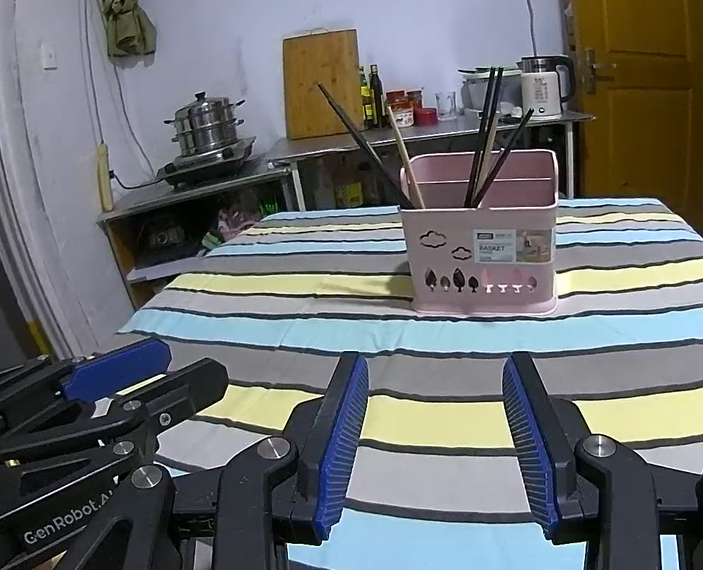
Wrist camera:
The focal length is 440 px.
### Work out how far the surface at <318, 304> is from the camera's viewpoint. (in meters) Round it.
0.49 meters.

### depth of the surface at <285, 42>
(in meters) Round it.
1.61 meters.

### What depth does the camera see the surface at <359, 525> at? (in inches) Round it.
9 inches.

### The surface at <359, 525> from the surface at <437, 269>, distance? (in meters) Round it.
0.25 meters.

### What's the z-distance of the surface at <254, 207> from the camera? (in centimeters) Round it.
148 centimeters.

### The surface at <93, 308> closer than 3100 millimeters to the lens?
Yep.

